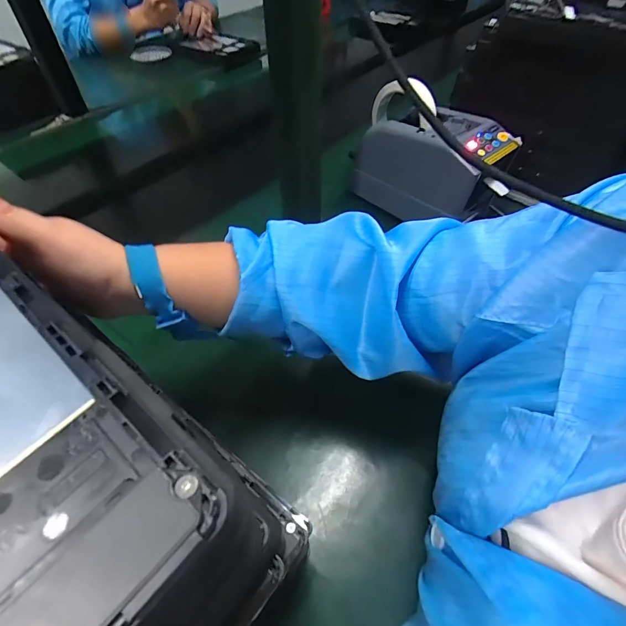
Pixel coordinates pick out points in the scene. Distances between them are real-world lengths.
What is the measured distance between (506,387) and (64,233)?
0.954 feet

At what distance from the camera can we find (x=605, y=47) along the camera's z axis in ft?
1.600

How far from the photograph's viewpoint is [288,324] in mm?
280

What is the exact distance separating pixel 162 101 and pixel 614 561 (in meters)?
1.552

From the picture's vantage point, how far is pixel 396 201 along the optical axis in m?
0.570

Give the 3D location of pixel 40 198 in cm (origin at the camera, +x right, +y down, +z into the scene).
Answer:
(-69.1, -29.0, 95.5)

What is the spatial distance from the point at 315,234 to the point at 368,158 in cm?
31.9

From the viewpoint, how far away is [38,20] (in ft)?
2.418

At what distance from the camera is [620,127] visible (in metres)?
0.528

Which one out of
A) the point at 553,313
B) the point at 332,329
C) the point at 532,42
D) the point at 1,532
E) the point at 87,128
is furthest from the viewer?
the point at 87,128

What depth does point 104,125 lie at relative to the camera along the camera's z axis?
1.194 m

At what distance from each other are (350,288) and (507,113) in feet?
1.507

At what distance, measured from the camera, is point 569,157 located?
56.5 cm

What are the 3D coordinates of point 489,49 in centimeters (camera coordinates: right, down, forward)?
(23.2, -34.8, 49.7)

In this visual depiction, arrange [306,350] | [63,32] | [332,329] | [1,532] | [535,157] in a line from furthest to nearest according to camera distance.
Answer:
[63,32] → [535,157] → [306,350] → [332,329] → [1,532]

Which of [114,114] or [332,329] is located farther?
[114,114]

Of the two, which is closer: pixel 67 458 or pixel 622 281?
pixel 67 458

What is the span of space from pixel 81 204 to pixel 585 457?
3.721ft

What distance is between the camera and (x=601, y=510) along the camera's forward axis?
17.5cm

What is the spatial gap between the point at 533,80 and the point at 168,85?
48.16 inches

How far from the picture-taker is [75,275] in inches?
9.44

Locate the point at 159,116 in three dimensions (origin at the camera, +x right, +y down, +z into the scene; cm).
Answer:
(-52.2, -66.6, 127.9)
